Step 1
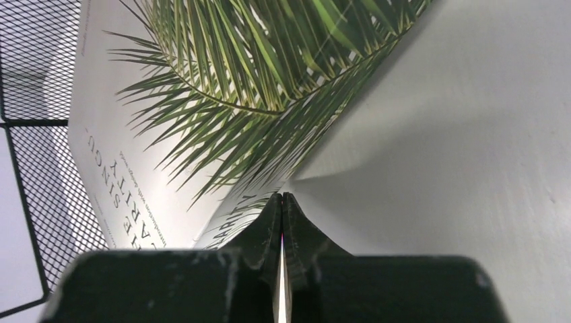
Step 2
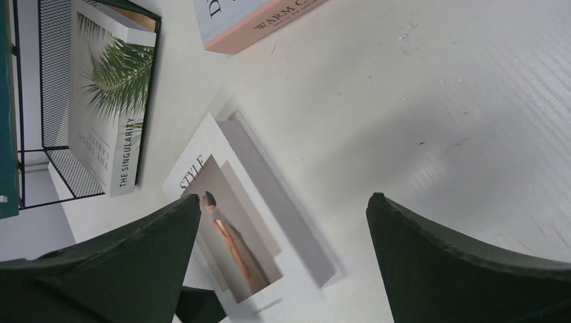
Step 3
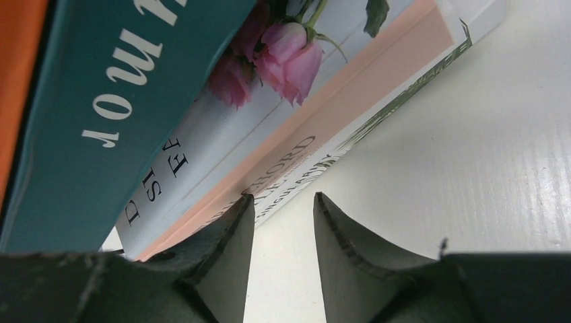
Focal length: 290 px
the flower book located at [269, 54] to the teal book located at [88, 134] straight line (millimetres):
66
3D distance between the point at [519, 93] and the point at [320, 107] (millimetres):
139
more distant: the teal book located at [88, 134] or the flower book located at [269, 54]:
flower book
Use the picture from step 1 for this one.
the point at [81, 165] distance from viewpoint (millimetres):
240
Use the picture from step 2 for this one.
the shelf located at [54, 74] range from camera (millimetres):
516
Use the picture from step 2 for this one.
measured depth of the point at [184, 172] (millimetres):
363
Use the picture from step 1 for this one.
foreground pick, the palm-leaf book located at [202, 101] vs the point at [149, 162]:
palm-leaf book located at [202, 101]
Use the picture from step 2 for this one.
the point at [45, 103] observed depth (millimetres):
531
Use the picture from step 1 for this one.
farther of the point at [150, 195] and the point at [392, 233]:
point at [150, 195]
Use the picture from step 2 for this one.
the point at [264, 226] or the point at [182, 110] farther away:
point at [182, 110]
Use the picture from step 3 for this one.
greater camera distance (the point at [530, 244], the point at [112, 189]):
point at [530, 244]
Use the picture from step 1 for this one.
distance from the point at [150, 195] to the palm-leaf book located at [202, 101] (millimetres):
68
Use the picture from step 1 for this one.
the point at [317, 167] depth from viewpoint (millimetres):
148
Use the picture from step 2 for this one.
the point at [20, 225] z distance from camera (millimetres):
772
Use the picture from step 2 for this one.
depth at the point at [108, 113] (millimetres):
436
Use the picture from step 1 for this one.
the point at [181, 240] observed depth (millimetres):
152
